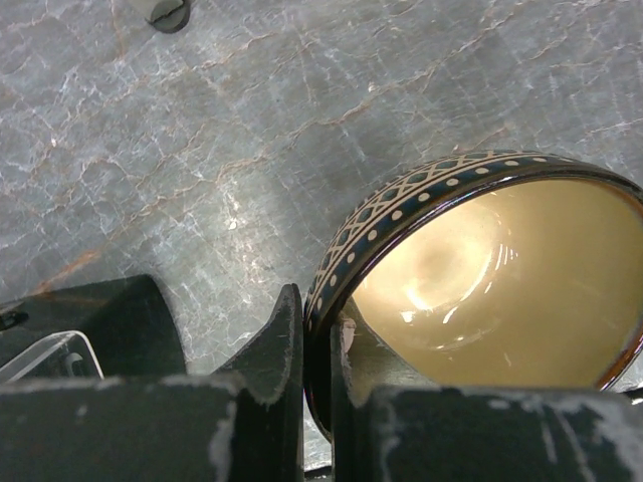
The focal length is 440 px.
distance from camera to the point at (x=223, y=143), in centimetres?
The depth is 23.6 centimetres.
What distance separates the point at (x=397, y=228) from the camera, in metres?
Roughly 0.098 metres from the viewpoint.
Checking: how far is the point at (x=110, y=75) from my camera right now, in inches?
Looks like 9.1 inches.
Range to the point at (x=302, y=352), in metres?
It's roughly 0.089 metres from the lens.
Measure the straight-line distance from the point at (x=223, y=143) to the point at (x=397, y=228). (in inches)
About 6.4 inches apart.
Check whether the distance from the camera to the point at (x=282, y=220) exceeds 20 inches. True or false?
False.
